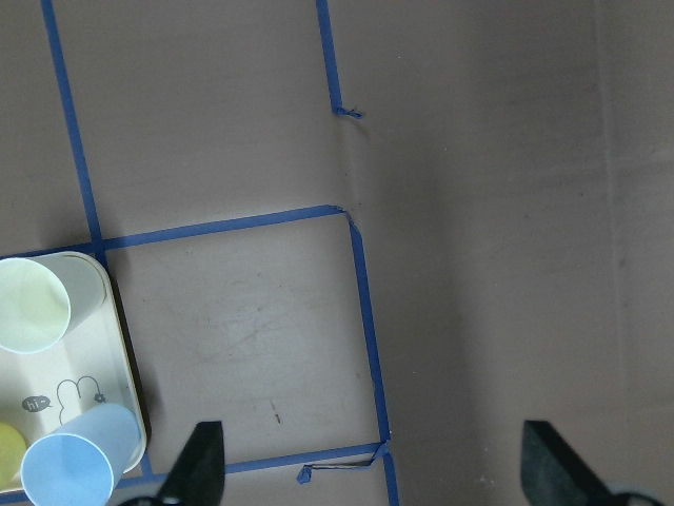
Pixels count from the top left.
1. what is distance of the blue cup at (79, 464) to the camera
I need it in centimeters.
45.3
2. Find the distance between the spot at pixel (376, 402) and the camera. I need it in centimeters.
47.7
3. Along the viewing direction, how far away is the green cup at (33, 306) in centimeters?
45.2
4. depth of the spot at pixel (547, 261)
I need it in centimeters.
45.9
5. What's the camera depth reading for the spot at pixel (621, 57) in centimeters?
43.6
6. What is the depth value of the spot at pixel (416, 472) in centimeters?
48.7
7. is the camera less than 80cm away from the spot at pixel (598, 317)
Yes.
